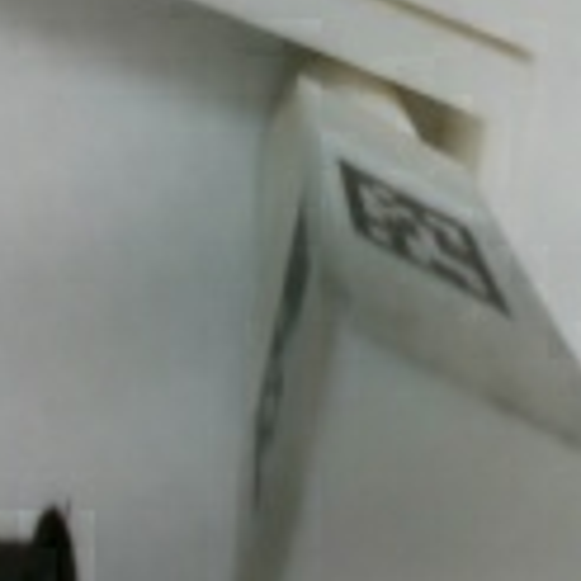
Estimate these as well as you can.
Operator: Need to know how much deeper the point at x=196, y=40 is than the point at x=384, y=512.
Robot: The range offset of the point at x=196, y=40 beyond the point at x=384, y=512 is 0.077 m.
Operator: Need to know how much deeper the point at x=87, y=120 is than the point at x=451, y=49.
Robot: The range offset of the point at x=87, y=120 beyond the point at x=451, y=49 is 0.024 m.
